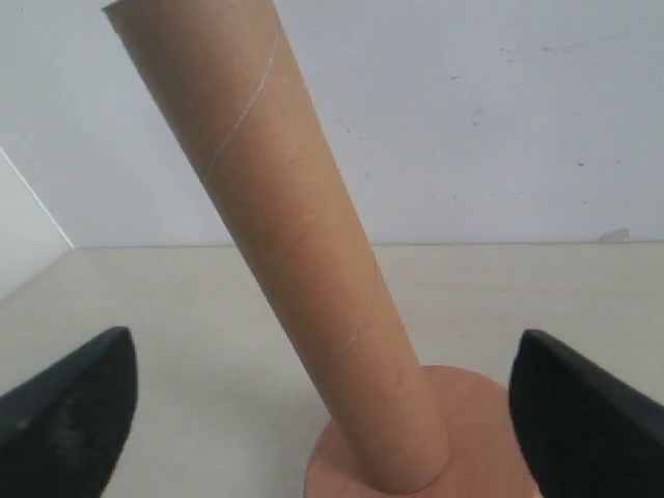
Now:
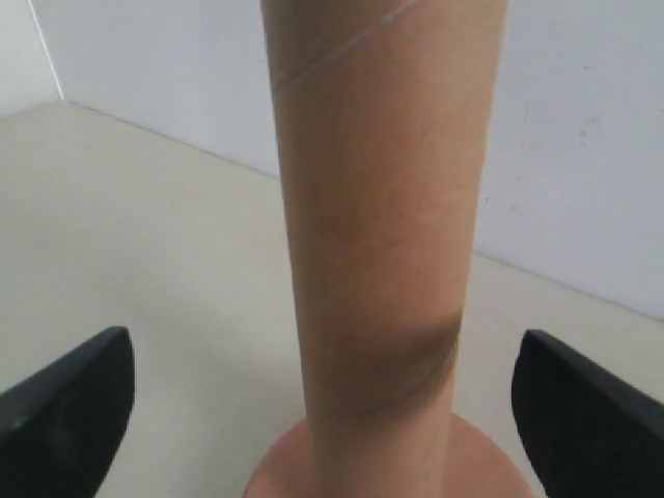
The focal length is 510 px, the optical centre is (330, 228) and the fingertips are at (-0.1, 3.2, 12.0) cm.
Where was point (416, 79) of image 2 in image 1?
[265, 149]
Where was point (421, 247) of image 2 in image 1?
[316, 236]
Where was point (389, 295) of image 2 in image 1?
[312, 271]
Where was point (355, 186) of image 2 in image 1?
[260, 215]
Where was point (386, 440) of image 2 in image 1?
[360, 373]
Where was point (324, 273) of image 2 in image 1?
[269, 273]
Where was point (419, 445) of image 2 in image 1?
[388, 371]
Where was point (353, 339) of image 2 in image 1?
[305, 308]
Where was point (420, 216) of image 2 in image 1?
[305, 218]
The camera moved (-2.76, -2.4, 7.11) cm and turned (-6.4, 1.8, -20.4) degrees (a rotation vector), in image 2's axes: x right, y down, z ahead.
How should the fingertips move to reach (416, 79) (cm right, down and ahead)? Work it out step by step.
In image 1: (265, 149)
Lens distortion: small
Corrected for the turn = (265, 149) rotated by (6.4, -1.8, 20.4) degrees = (290, 69)
Disparity in x = 290 - 416 = -126 px
Pixels from centre = 290 - 330 = -40 px
Depth = (focal length * move right - pixels from centre * move ahead) / disparity = (510 * (-2.76) - (-40) * 7.11) / (-126) = (-1407.6 - (-284.4)) / (-126) = -1123.2 / (-126) = 8.9 cm
Right of the camera = (x - centre x) * depth / focal length = (416 - 330) * 8.9 / 510 = 1.5 cm
Down from the camera = (y - centre y) * depth / focal length = (79 - 228) * 8.9 / 510 = -2.6 cm
From the fingertips = (right, down, depth) - fingertips = (1.5, -2.6, 8.9) - (-0.1, 3.2, 12.0) = (1.6, -5.8, -3.1) cm
Would the fingertips close on that exact spot? no
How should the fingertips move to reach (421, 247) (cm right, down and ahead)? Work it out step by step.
In image 1: (316, 236)
Lens distortion: small
Corrected for the turn = (316, 236) rotated by (6.4, -1.8, 20.4) degrees = (308, 172)
Disparity in x = 308 - 421 = -113 px
Pixels from centre = 308 - 330 = -22 px
Depth = (focal length * move right - pixels from centre * move ahead) / disparity = (510 * (-2.76) - (-22) * 7.11) / (-113) = (-1407.6 - (-156.42)) / (-113) = -1251.18 / (-113) = 11.1 cm
Right of the camera = (x - centre x) * depth / focal length = (421 - 330) * 11.1 / 510 = 2.0 cm
Down from the camera = (y - centre y) * depth / focal length = (247 - 228) * 11.1 / 510 = 0.4 cm
From the fingertips = (right, down, depth) - fingertips = (2.0, 0.4, 11.1) - (-0.1, 3.2, 12.0) = (2.1, -2.8, -0.9) cm
Would the fingertips close on that exact spot? no
